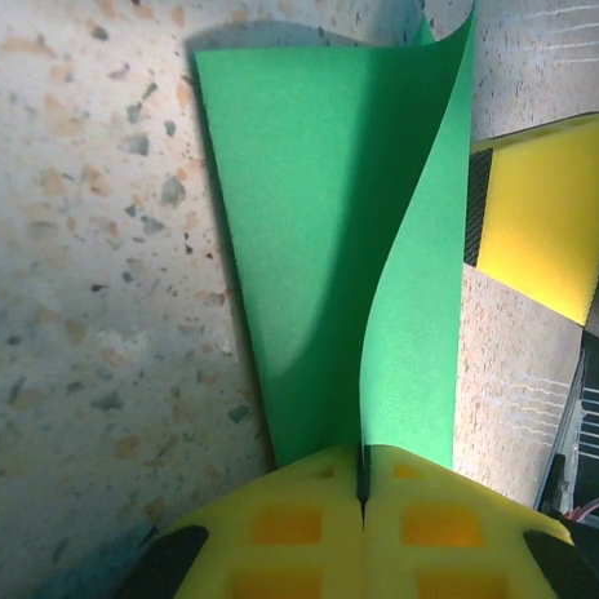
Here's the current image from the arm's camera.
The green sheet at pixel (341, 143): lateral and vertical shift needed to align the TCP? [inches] left 0.2, up 2.2
